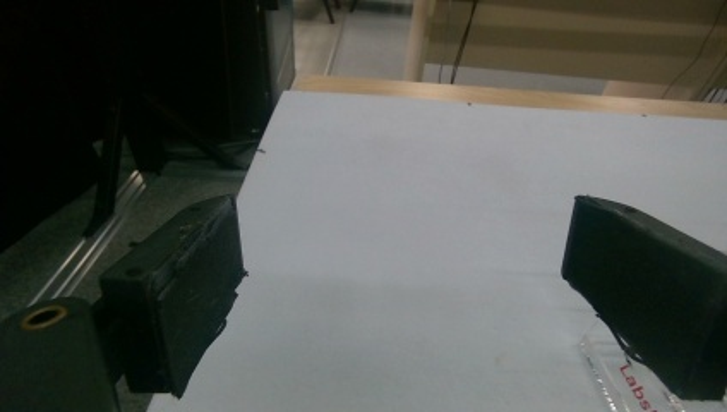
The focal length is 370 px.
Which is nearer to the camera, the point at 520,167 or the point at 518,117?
the point at 520,167

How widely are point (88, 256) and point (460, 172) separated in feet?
3.852

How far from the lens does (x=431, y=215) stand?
10.20 inches

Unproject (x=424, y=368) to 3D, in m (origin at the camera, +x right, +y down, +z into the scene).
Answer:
(0.029, 0.077, 0.175)

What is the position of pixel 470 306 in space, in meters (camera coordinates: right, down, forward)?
(0.059, 0.055, 0.204)

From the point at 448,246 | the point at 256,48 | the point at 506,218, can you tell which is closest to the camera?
the point at 448,246

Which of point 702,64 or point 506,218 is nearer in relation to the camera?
point 506,218

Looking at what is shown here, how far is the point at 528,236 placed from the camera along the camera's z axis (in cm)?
25.0

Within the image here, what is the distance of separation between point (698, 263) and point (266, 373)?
16.0 cm

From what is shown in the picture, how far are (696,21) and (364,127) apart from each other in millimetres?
1724

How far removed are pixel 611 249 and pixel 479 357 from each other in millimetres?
116

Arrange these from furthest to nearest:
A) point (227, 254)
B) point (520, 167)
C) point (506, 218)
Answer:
point (520, 167), point (506, 218), point (227, 254)

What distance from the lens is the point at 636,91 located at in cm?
174.0

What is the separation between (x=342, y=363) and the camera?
175 mm

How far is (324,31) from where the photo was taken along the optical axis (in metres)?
2.961

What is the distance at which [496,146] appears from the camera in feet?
1.116

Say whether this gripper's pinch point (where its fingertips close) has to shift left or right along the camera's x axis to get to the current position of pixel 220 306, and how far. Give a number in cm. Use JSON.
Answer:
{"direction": "left", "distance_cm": 4.1}

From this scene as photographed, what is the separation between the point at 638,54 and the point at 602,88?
2.471 feet

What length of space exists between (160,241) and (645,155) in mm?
416

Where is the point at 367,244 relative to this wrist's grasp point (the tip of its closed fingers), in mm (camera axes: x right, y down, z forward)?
(-7, 22, 122)

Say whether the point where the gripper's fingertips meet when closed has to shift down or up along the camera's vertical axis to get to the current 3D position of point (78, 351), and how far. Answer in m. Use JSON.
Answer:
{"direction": "down", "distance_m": 0.018}

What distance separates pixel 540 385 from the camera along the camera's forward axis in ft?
0.566

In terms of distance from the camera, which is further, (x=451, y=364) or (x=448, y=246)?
(x=448, y=246)

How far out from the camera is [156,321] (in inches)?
2.38

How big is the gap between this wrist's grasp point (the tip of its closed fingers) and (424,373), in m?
0.100

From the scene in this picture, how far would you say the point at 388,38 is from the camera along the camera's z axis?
2.941 metres

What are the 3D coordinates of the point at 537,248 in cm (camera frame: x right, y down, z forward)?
(11.4, 2.7, 24.2)
